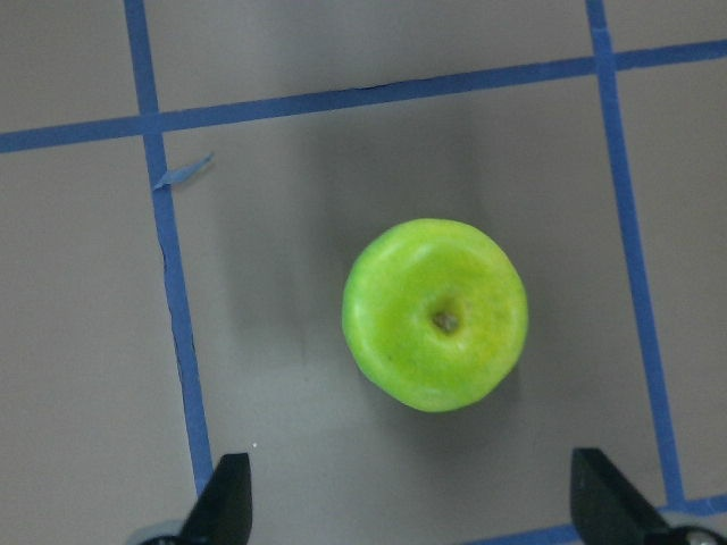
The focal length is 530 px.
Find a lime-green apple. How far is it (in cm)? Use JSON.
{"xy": [435, 301], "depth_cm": 21.6}
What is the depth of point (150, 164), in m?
0.27
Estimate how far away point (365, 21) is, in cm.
27.1
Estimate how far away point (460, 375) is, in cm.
21.4
